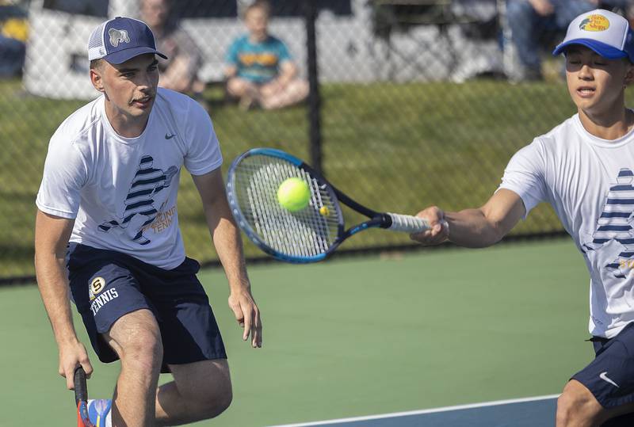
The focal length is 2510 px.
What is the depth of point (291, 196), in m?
9.180
